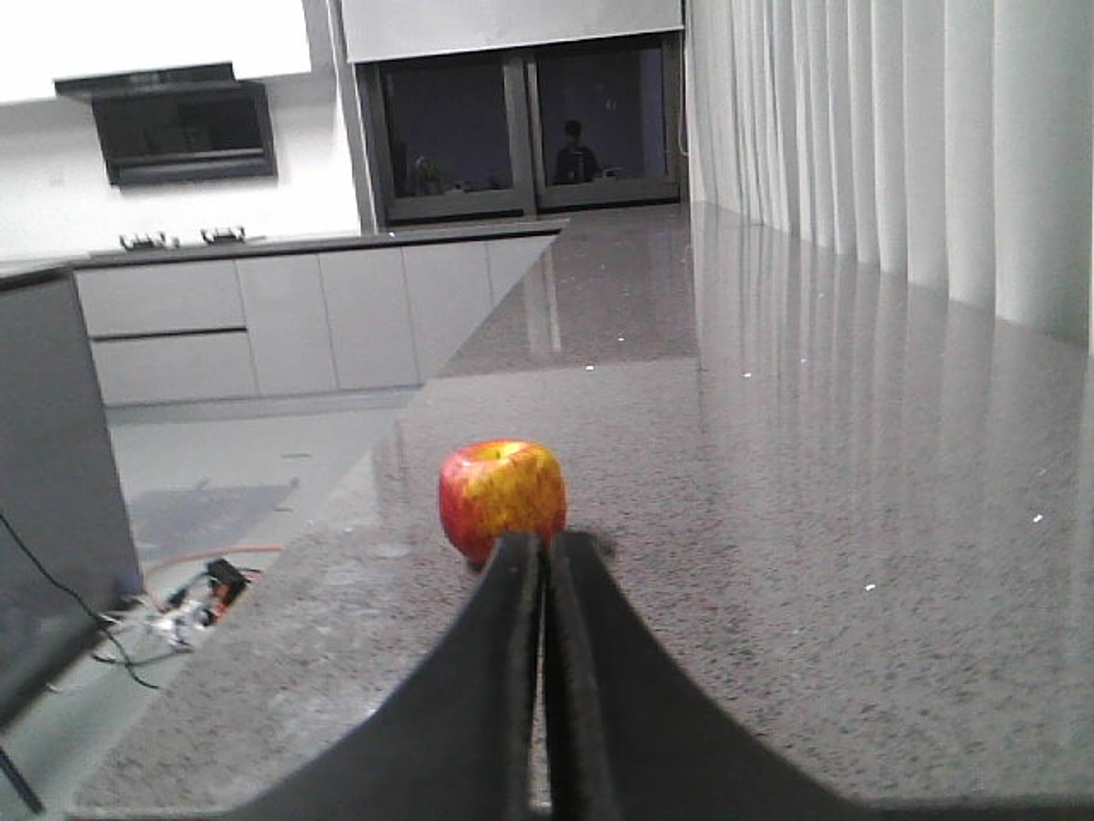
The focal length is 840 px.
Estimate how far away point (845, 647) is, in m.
0.361
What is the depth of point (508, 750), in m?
0.070
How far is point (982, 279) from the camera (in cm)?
105.5
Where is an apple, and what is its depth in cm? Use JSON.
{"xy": [503, 486], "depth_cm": 44.1}
